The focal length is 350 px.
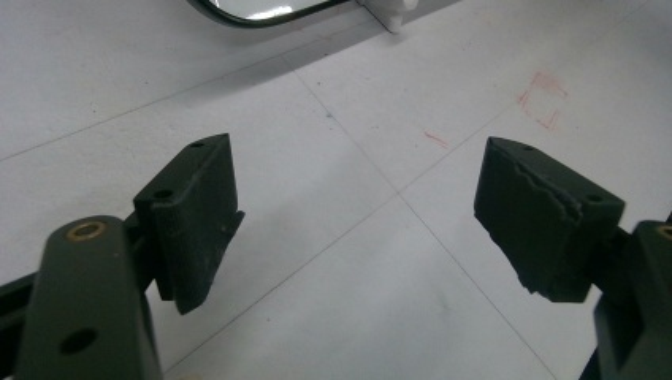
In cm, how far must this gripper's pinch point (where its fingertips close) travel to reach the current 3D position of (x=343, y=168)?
5.1

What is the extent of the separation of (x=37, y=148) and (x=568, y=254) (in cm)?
17.3

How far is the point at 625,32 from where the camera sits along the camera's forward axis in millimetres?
296

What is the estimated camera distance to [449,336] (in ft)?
0.450

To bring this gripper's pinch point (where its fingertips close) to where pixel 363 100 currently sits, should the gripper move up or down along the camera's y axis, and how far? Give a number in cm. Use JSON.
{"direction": "up", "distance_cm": 4.2}

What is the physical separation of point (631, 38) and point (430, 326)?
1.062 ft

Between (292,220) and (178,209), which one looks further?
(292,220)

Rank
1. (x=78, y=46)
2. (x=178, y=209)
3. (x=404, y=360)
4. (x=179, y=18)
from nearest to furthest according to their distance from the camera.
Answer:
(x=178, y=209) < (x=404, y=360) < (x=78, y=46) < (x=179, y=18)

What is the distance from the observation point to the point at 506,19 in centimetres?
25.1

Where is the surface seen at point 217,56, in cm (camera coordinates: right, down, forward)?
(-5.7, -6.5, 16.7)

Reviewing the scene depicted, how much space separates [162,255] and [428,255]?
0.360 ft

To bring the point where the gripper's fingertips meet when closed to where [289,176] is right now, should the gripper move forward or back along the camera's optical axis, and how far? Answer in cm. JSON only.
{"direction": "forward", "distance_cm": 4.1}

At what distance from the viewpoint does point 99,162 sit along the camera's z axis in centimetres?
13.0

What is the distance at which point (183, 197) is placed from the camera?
0.072 metres

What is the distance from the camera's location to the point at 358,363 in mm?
123

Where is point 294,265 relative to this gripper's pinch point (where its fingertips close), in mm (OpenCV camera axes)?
(-21, 34, 25)

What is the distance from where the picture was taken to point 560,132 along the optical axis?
212 millimetres

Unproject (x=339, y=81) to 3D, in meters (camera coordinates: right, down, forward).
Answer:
(0.002, -0.057, 0.181)

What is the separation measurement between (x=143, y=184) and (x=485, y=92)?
0.191m

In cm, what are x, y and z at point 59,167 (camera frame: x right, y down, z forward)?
(-10.2, -0.9, 12.6)

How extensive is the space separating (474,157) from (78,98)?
0.185 metres

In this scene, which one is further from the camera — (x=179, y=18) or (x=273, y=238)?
(x=179, y=18)

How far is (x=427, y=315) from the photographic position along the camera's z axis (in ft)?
0.454

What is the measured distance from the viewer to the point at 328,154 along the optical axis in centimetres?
15.9

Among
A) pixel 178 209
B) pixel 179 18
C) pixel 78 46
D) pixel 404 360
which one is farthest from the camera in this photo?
pixel 179 18

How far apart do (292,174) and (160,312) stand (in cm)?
7.1

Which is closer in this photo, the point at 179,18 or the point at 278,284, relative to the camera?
the point at 278,284
